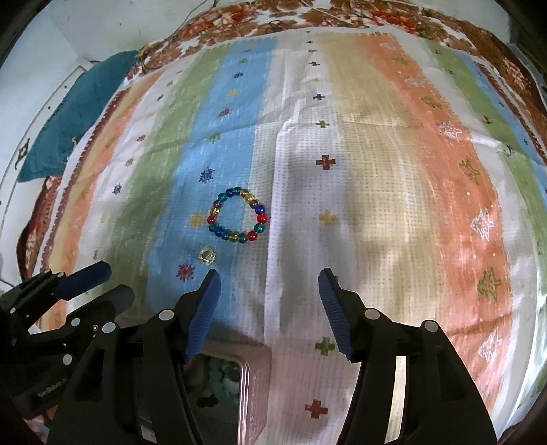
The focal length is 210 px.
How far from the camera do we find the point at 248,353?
0.125 meters

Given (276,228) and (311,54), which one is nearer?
(276,228)

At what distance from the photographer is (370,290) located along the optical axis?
15.7cm

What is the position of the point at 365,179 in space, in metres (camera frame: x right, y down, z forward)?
(0.093, -0.045, 0.192)

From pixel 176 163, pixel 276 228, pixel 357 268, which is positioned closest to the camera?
pixel 357 268

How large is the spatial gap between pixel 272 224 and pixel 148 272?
0.158m

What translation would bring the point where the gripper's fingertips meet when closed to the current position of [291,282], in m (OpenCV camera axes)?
(0.015, 0.014, 0.046)

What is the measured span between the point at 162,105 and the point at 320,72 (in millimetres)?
318

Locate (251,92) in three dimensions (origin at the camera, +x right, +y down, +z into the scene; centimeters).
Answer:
(-3.4, -20.9, 28.8)

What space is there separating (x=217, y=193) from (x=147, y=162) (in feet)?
0.549

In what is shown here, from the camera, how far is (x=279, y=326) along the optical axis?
6.49 inches

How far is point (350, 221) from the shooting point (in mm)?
183

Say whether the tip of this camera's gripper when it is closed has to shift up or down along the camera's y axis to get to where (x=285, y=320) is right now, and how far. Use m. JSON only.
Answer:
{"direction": "down", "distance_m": 0.045}

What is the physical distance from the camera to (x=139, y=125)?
1.128 ft

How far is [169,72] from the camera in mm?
426

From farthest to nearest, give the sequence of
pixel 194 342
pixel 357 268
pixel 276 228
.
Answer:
pixel 276 228
pixel 357 268
pixel 194 342

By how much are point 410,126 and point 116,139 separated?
22.18 inches

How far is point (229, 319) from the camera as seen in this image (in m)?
0.178

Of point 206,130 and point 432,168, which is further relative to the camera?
point 206,130

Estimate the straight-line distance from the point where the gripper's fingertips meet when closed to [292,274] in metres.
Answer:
0.051

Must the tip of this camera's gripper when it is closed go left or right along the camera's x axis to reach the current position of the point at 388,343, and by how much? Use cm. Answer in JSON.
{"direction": "right", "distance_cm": 4.0}

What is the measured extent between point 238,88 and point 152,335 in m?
0.368

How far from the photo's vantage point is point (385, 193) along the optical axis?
18.3cm

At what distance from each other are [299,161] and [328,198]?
5.3cm

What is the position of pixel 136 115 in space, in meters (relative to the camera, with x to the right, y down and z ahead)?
(-0.319, -0.255, 0.369)

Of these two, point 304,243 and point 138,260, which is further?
point 138,260

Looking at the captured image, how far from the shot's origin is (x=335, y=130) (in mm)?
220
